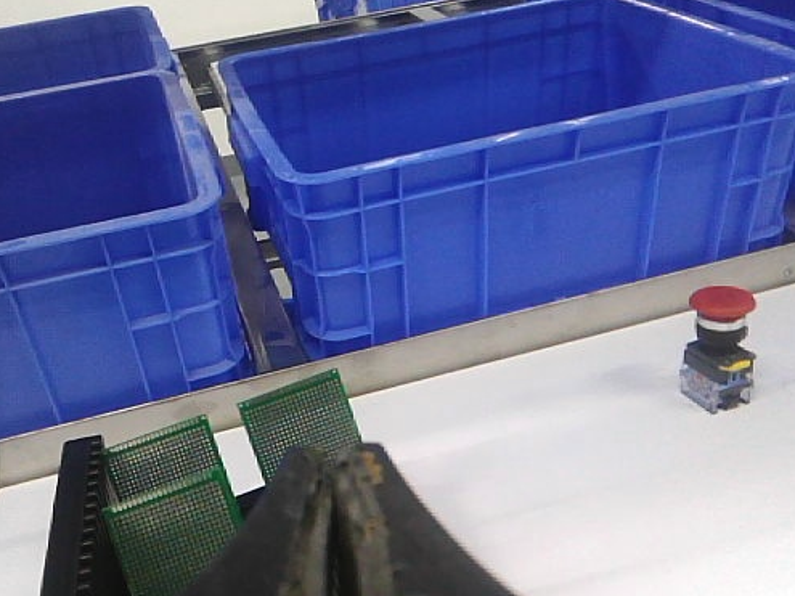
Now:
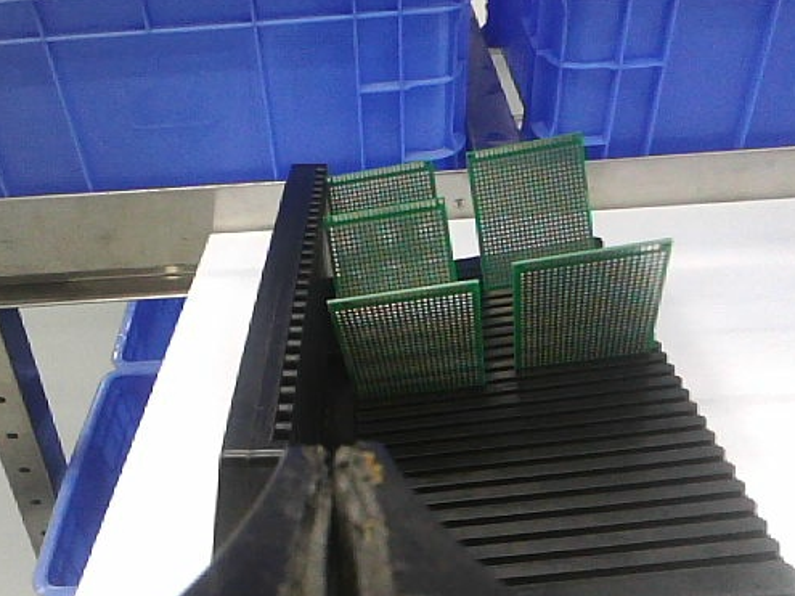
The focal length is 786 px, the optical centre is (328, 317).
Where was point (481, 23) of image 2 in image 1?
[245, 207]
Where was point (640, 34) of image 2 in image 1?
[378, 239]
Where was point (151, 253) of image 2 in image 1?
out of view
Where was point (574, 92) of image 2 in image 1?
[333, 295]
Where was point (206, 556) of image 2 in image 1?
out of view
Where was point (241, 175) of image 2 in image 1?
[21, 425]
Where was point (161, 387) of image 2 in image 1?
out of view
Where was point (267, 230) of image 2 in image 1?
[59, 472]
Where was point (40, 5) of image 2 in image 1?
out of view
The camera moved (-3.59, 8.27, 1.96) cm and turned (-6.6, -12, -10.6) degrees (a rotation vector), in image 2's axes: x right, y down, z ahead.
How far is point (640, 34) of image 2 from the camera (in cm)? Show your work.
In image 1: (378, 239)
Lens distortion: small
Without the rotation = (378, 239) rotated by (6.6, 12, 10.6) degrees = (573, 168)
Parallax in y = 168 - 34 = 134 px
Pixels from centre = 168 - 317 = -149 px
Depth = (focal length * move down - pixels from centre * move ahead) / parallax = (786 * 8.27 - (-149) * 1.96) / 134 = (6500.22 - (-292.04)) / 134 = 6792.26 / 134 = 50.7 cm
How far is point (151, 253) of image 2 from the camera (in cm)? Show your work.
In image 1: out of view, so can't triangulate
Depth by eye ~ 60.8 cm
